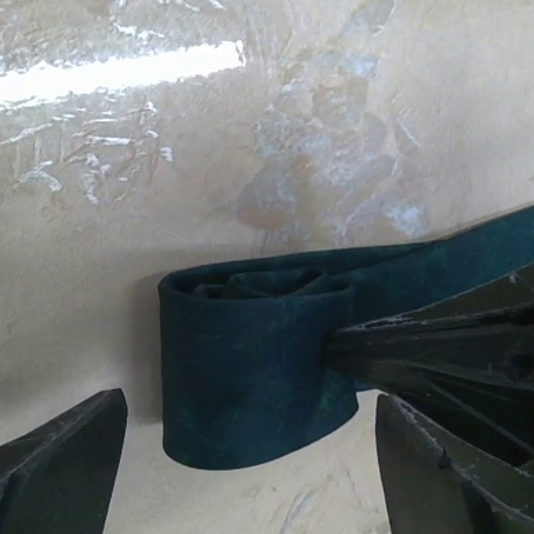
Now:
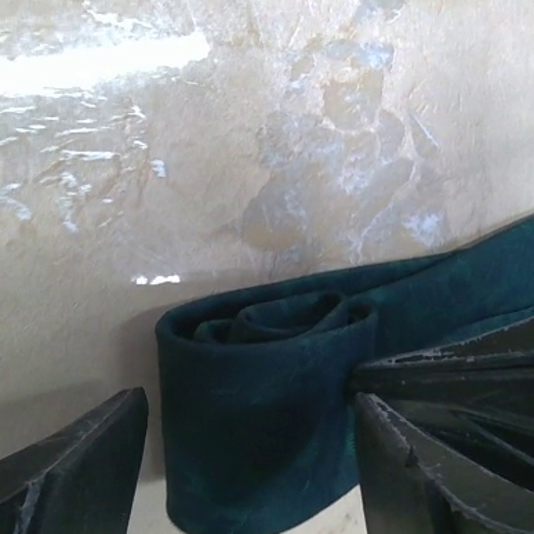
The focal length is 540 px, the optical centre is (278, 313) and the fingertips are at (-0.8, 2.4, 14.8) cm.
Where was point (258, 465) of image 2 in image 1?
[239, 404]
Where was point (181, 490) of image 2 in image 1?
[173, 423]
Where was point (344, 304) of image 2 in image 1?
[324, 277]
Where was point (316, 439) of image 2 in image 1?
[291, 387]
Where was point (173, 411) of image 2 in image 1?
[170, 353]
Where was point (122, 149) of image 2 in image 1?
[137, 137]
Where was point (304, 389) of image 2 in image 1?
[280, 342]
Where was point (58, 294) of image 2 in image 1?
[80, 254]
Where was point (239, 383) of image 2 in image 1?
[223, 330]
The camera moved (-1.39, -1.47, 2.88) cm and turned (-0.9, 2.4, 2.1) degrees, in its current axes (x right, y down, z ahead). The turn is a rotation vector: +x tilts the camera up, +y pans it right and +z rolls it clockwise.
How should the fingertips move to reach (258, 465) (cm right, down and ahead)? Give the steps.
Same point in image 1: (239, 404)
Lens distortion: small
Without the rotation = (239, 404) rotated by (0.9, -2.4, -2.1) degrees = (220, 397)
Shift in y = 397 - 465 = -68 px
Pixels from centre = 397 - 313 = 84 px
Depth = (focal length × move down - pixels from centre × move ahead) / shift = (540 × (-1.47) - 84 × 2.88) / (-68) = (-793.8 - 241.92) / (-68) = -1035.72 / (-68) = 15.2 cm
Right of the camera = (x - centre x) × depth / focal length = (258 - 278) × 15.2 / 540 = -0.6 cm
Down from the camera = (y - centre y) × depth / focal length = (465 - 313) × 15.2 / 540 = 4.3 cm
Offset = (right, down, depth) - fingertips = (-0.6, 4.3, 15.2) - (-0.8, 2.4, 14.8) = (0.2, 1.9, 0.4) cm
Between the fingers? maybe
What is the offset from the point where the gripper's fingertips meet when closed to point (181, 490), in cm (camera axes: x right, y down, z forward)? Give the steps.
Same point in image 1: (173, 423)
Lens distortion: small
Without the rotation = (173, 423) rotated by (0.9, -2.4, -2.1) degrees = (154, 419)
Shift in y = 419 - 490 = -71 px
Pixels from centre = 419 - 313 = 106 px
Depth = (focal length × move down - pixels from centre × move ahead) / shift = (540 × (-1.47) - 106 × 2.88) / (-71) = (-793.8 - 305.28) / (-71) = -1099.08 / (-71) = 15.5 cm
Right of the camera = (x - centre x) × depth / focal length = (181 - 278) × 15.5 / 540 = -2.8 cm
Down from the camera = (y - centre y) × depth / focal length = (490 - 313) × 15.5 / 540 = 5.1 cm
Offset = (right, down, depth) - fingertips = (-2.8, 5.1, 15.5) - (-0.8, 2.4, 14.8) = (-2.0, 2.7, 0.7) cm
Between the fingers? no
